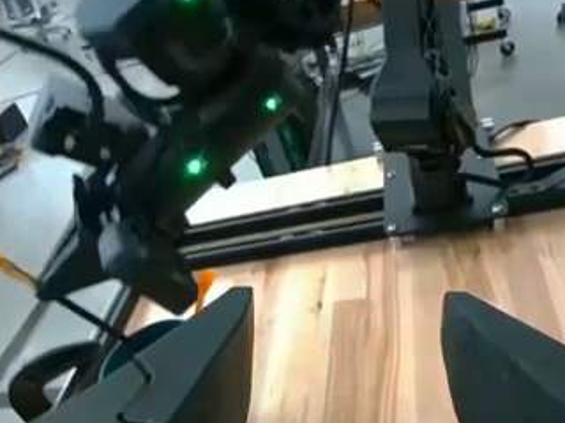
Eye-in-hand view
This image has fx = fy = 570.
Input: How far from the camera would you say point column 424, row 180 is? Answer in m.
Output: Point column 424, row 180 sits about 0.59 meters away.
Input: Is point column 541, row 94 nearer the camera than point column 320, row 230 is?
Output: No.
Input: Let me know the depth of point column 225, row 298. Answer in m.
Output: The depth is 0.10 meters.
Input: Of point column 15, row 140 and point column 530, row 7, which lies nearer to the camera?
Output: Point column 530, row 7 is the nearer one.
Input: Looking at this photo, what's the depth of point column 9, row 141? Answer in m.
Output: It's roughly 4.02 meters from the lens.
